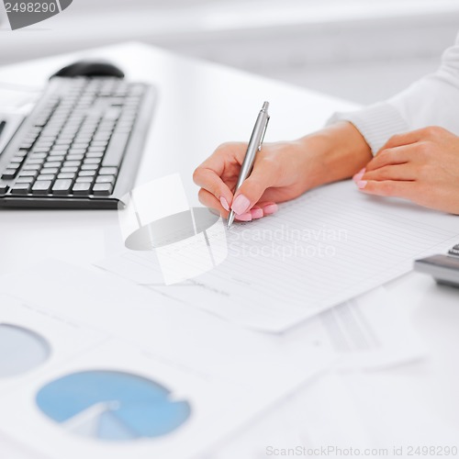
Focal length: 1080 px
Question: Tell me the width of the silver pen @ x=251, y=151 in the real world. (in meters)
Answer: 0.01 m

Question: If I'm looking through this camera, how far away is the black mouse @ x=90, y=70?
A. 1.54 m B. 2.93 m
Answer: A.

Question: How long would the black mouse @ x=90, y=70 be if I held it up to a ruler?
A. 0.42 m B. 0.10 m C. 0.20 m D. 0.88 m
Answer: B.

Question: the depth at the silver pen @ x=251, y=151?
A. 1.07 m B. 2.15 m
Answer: A.

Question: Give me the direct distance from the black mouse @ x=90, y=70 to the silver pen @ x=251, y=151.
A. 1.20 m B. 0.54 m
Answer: B.

